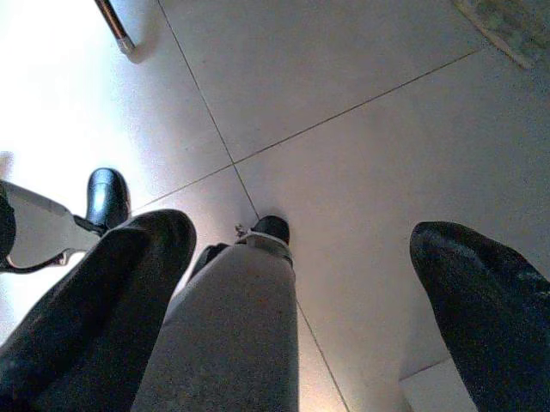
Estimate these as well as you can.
Give me the depth of the tiled floor at column 361, row 129. (Unit: centimeters) -> 59.1
Estimate how far from the lens the spot at pixel column 216, row 224 is. (Unit: centimeters) -> 60.5
The spot at pixel column 413, row 254 vs the spot at pixel column 268, row 227: is the first one farther from the camera? -> No
Along the viewing direction, how far away is the spot at pixel column 454, row 136 (centimeters)? -> 58.9
Estimate depth: the spot at pixel column 158, row 148. (Unit: centimeters) -> 60.3
How far away from the viewer does the spot at pixel column 335, row 252 sit (centimeters)? -> 59.7
please estimate depth for the spot at pixel column 42, row 37
(Unit: centimeters) -> 59.9
How long would a straight line from the tiled floor at column 361, row 129 to the spot at pixel column 413, row 254 be (centimeters)? -> 52.1
